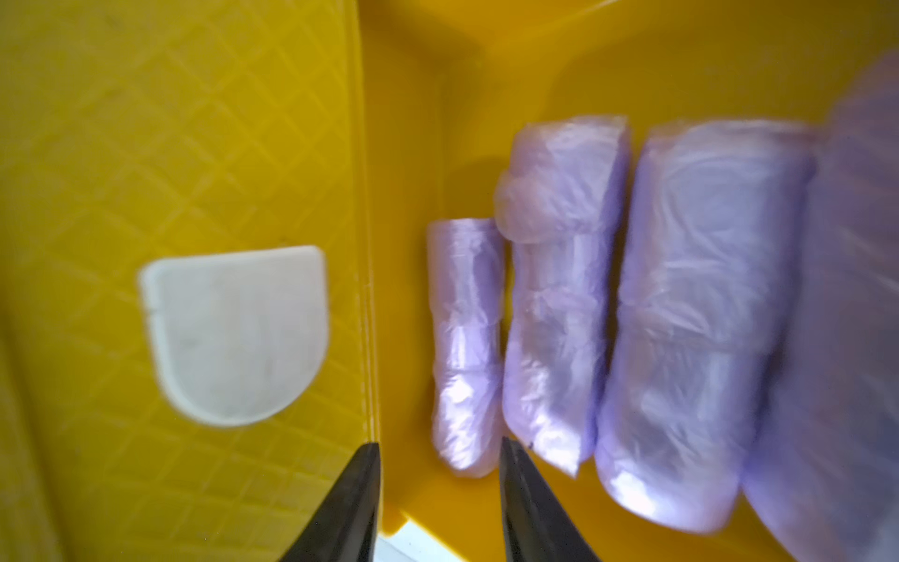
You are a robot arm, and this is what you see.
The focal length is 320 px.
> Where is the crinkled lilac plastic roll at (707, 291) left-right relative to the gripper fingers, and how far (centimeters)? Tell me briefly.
Best guess: 6.4 cm right.
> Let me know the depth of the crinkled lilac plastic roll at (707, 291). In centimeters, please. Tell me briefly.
Roughly 7.6 cm.
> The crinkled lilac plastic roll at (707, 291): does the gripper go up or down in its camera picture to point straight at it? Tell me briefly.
Up, in its own frame.
